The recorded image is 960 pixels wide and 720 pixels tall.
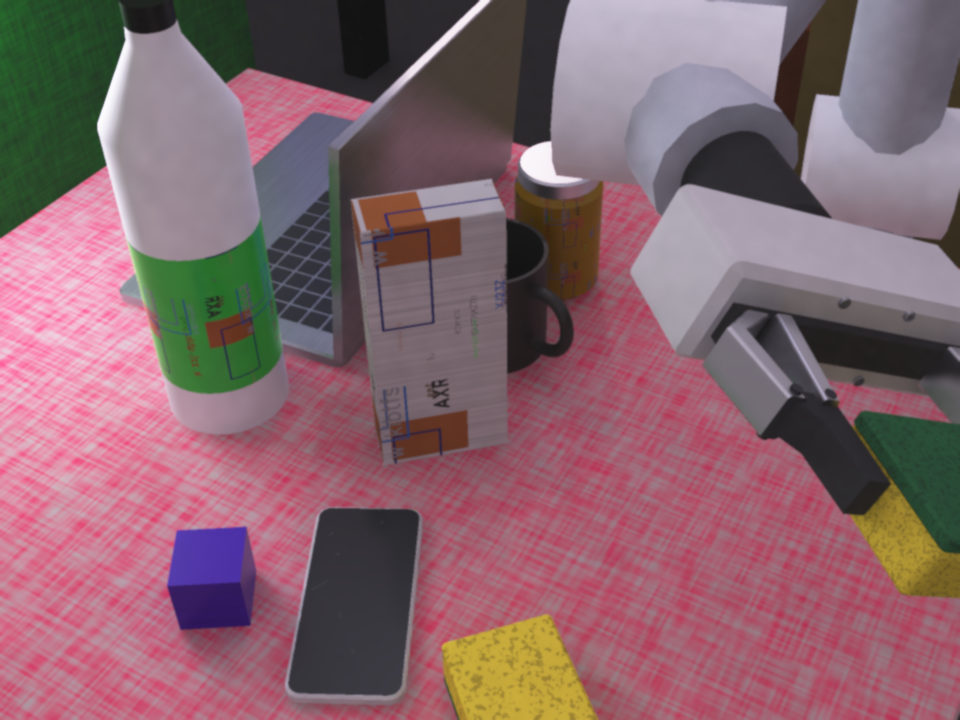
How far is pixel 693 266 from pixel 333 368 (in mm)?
508

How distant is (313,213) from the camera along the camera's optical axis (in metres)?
1.051

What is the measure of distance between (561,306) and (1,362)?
434mm

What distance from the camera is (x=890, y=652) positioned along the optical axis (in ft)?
2.356

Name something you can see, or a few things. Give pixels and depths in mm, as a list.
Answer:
- box (435,317): 763 mm
- bottle (193,226): 748 mm

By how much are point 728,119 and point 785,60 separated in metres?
2.372

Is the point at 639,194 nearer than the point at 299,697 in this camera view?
No

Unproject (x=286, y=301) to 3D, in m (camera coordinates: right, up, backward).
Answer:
(-0.154, 0.046, -0.960)

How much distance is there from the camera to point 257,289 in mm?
810

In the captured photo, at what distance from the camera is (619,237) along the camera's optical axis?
3.401ft

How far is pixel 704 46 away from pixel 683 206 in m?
0.131

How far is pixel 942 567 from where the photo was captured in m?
0.371

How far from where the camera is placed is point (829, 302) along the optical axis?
17.75 inches

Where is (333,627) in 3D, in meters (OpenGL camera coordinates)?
(-0.088, -0.161, -0.729)

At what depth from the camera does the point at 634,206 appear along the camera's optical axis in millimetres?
1071

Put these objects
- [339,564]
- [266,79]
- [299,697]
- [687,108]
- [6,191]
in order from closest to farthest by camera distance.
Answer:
1. [687,108]
2. [299,697]
3. [339,564]
4. [6,191]
5. [266,79]

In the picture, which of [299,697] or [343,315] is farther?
[343,315]

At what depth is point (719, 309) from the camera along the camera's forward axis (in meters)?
0.438
